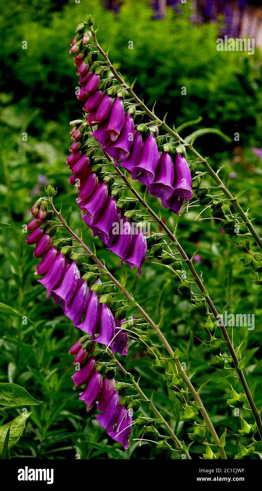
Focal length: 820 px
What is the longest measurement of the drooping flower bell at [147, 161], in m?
0.047
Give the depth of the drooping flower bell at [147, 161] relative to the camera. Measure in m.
0.743
